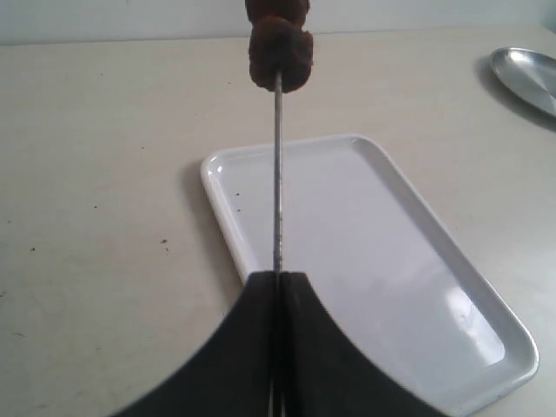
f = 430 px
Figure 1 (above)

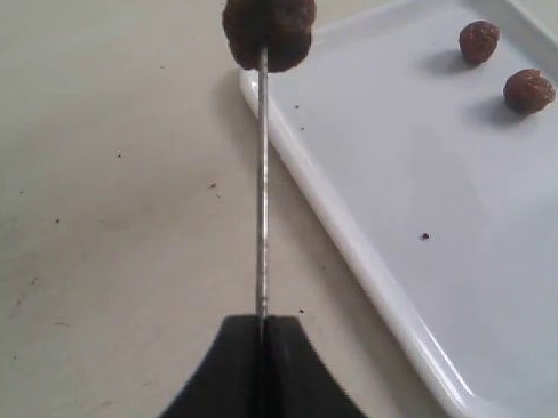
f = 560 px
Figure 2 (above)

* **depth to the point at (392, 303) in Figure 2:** 10.5 in
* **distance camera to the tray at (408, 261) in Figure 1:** 13.8 in
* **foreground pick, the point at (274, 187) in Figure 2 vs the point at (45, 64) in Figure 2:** The point at (274, 187) in Figure 2
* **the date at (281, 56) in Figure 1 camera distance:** 5.0 in
